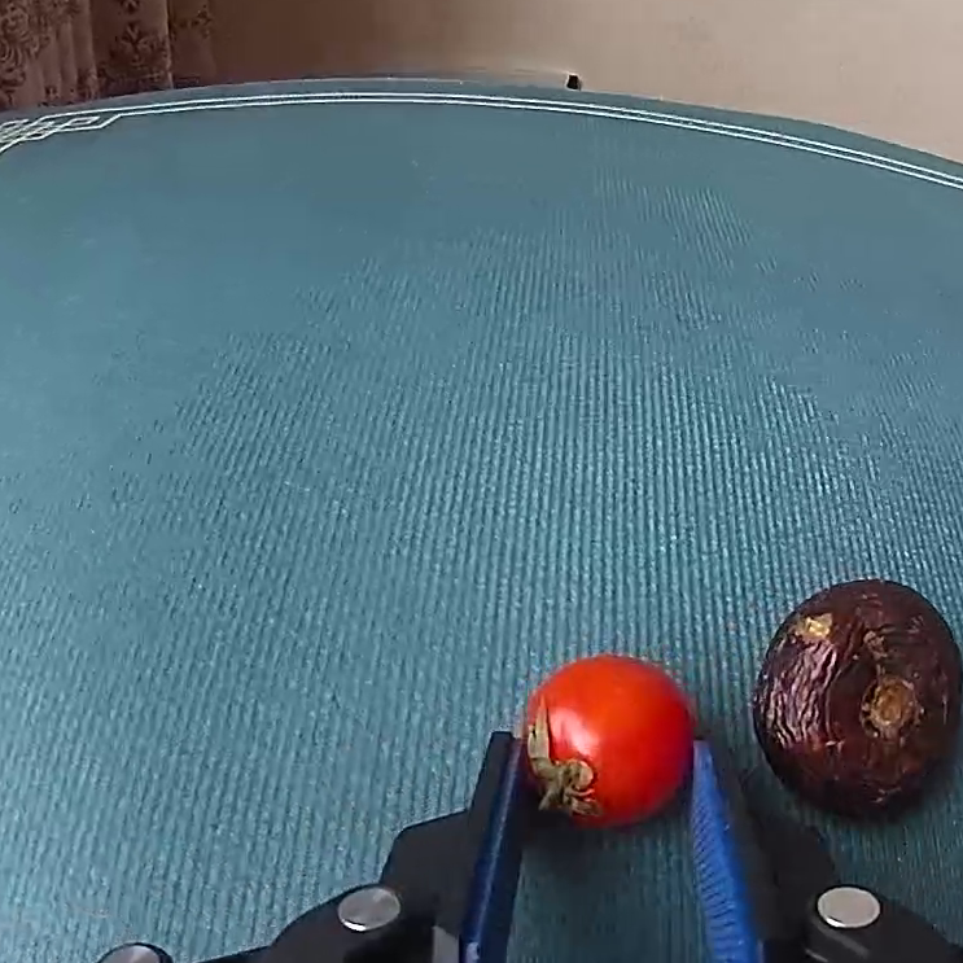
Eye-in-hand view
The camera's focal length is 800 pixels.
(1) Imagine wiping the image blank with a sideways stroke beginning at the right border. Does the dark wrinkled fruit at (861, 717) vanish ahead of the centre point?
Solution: yes
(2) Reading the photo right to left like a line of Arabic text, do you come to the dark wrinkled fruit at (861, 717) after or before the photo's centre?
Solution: before
